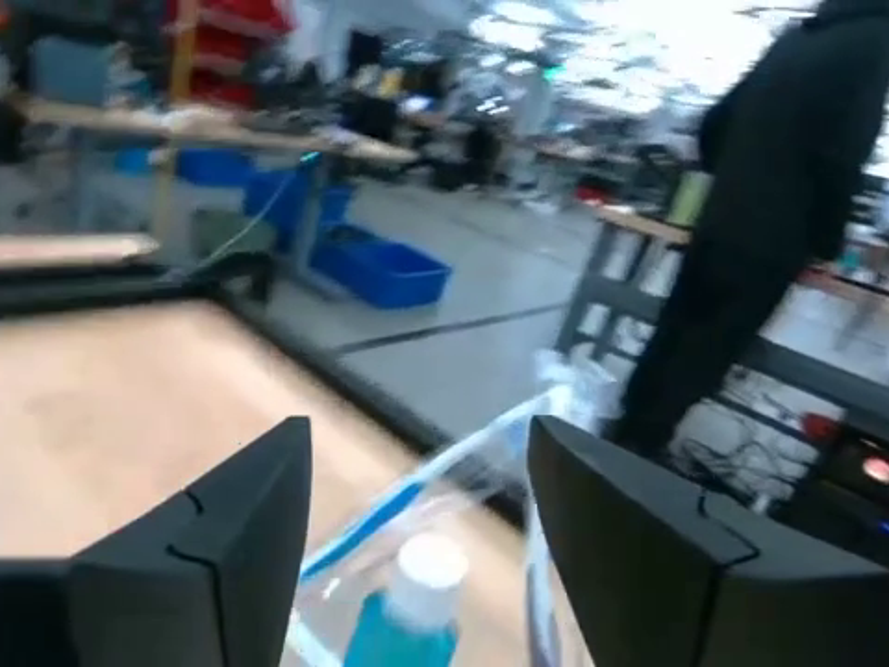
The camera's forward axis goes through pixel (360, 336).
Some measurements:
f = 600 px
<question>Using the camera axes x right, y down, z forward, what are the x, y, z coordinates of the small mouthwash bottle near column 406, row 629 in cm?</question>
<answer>(1.4, 9.7, 19.7)</answer>
